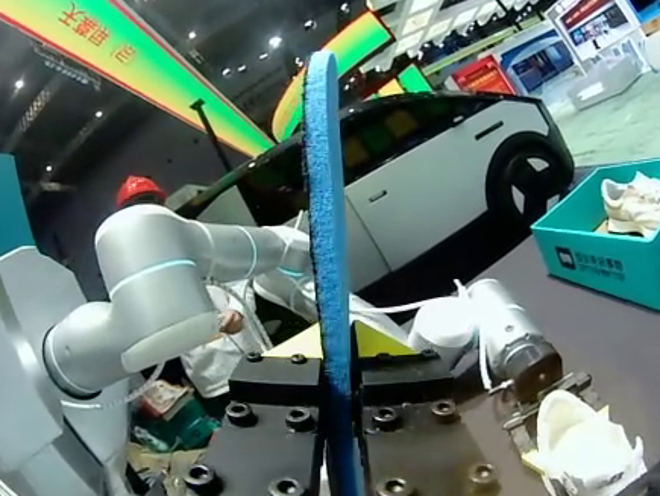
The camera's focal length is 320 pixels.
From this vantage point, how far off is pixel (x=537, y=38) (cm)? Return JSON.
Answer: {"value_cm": 520.9}
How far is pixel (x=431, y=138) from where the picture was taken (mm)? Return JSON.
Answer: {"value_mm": 2545}
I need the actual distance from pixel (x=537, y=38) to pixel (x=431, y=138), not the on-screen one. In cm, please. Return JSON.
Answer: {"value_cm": 623.0}
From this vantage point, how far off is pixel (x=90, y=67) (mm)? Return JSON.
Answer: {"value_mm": 3726}
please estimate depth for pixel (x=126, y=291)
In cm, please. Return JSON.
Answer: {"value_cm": 31.2}
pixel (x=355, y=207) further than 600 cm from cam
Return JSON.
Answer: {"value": false}
